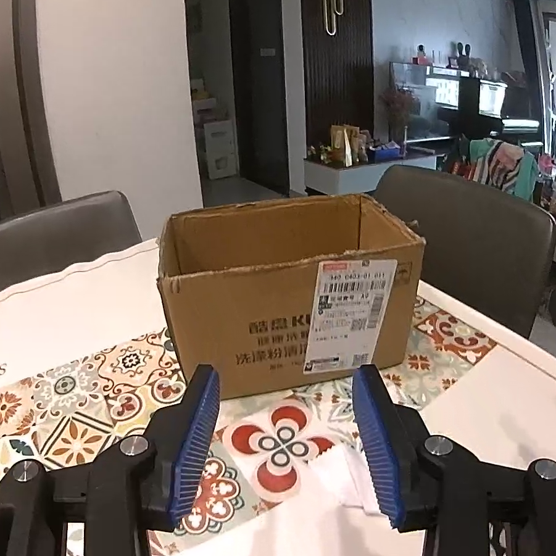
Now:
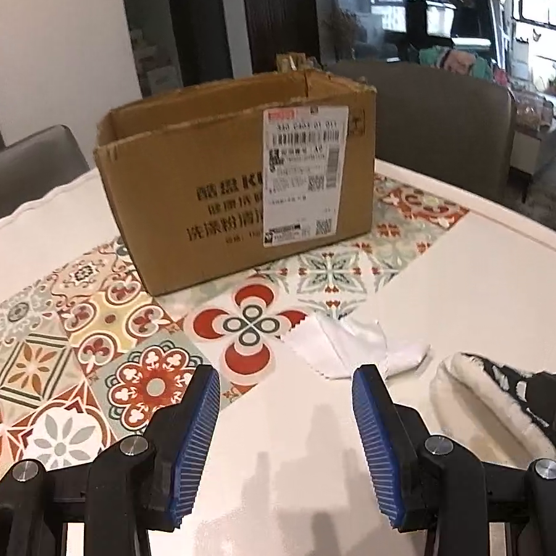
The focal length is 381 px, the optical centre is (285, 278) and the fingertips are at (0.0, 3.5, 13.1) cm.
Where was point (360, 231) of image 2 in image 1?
[392, 362]
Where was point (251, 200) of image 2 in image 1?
[297, 337]
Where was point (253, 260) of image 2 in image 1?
[292, 382]
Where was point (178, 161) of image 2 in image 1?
[235, 300]
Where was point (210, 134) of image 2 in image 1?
[267, 279]
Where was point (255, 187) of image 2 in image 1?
[302, 326]
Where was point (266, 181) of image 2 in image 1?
[313, 322]
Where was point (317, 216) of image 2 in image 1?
[355, 351]
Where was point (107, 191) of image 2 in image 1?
[166, 312]
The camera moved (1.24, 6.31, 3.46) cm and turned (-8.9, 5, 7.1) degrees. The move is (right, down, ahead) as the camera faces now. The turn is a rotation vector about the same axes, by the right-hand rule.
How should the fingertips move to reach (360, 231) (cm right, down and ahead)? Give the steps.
In image 1: (392, 362)
Lens distortion: too large to triangulate
Depth ≈ 37.1 cm
Right of the camera ≈ 7.4 cm
Down from the camera ≈ -4.8 cm
Offset = (right, down, depth) − fingertips = (7.4, -4.8, 37.1) − (0.0, 3.5, 13.1) = (7.4, -8.3, 24.0) cm
Between the fingers? no
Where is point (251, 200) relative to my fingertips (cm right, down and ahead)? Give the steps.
In image 1: (297, 337)
Lens distortion: small
With the camera's turn undone = (297, 337) rotated by (8.9, -5, -7.1) degrees = (267, 278)
Parallax in y = 278 − 200 = 78 px
Pixels from centre = 278 − 278 = 0 px
Depth = (focal length × move down − pixels from centre × move ahead) / parallax = (381 × 6.31 − 0 × 3.46) / 78 = (2404.11 − 0) / 78 = 2404.11 / 78 = 30.8 cm
Right of the camera = (x − centre x) × depth / focal length = (251 − 285) × 30.8 / 381 = -2.7 cm
Down from the camera = (y − centre y) × depth / focal length = (200 − 278) × 30.8 / 381 = -6.3 cm
Offset = (right, down, depth) − fingertips = (-2.7, -6.3, 30.8) − (0.0, 3.5, 13.1) = (-2.7, -9.8, 17.7) cm
Between the fingers? no
